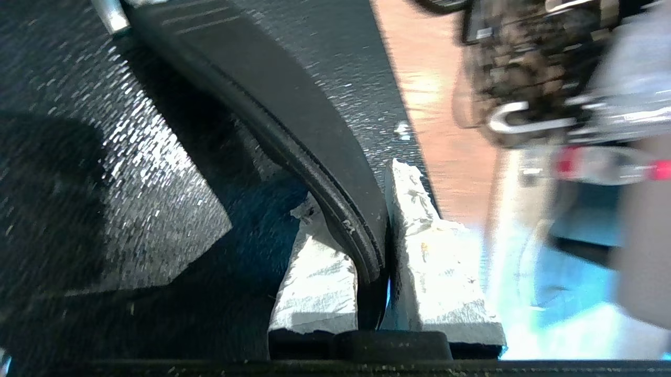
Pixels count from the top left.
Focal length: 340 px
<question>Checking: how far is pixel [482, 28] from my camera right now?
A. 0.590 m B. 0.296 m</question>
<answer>A</answer>
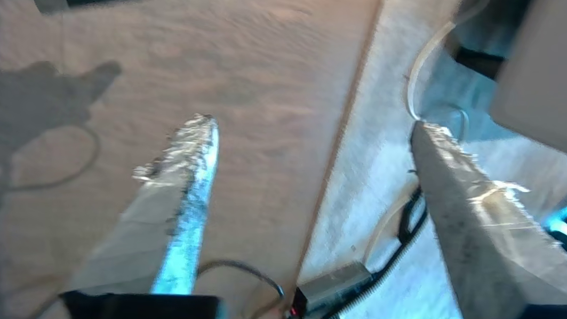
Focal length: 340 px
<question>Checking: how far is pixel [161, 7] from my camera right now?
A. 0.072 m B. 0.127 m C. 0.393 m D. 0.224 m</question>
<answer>C</answer>
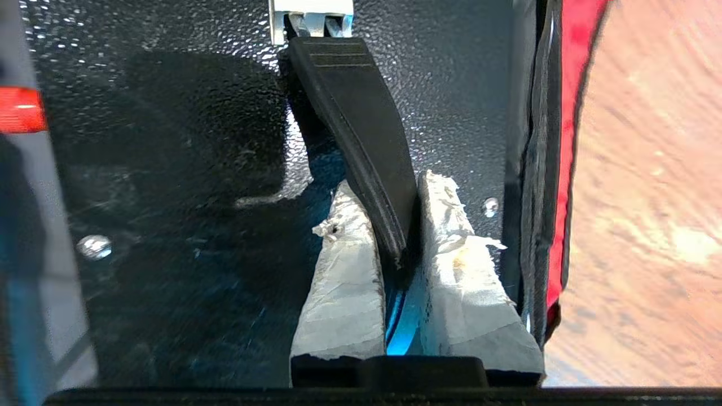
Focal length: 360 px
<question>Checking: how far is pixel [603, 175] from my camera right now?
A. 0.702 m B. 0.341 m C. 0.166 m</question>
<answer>B</answer>
